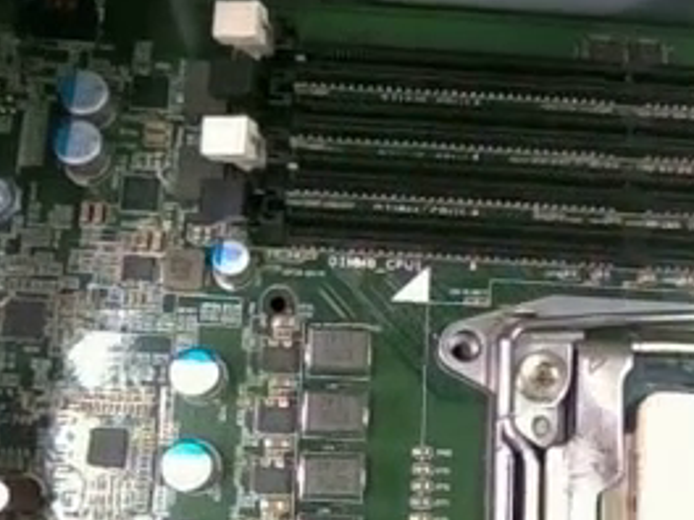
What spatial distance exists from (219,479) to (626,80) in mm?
102

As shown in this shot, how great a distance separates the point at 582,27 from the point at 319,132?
0.175 ft

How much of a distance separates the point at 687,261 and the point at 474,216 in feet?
0.127

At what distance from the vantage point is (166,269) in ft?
0.597

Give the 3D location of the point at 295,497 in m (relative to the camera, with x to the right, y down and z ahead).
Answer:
(-0.008, 0.040, 0.174)

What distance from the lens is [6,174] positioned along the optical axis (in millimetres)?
187

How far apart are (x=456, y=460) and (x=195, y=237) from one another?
6.0cm

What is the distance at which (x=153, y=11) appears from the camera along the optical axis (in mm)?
195

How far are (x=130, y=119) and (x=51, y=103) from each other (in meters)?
0.014

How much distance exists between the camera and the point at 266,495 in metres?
0.175

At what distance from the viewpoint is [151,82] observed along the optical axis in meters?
0.192

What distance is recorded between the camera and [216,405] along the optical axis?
0.178 m

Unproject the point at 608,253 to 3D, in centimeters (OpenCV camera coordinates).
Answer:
(4.7, -0.1, 18.4)

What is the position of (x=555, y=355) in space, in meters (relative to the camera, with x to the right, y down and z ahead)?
(0.036, 0.016, 0.176)

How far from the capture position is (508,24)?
0.194 m

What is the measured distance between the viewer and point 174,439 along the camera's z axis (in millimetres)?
176

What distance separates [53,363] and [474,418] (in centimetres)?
7.3

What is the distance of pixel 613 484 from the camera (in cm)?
17.0
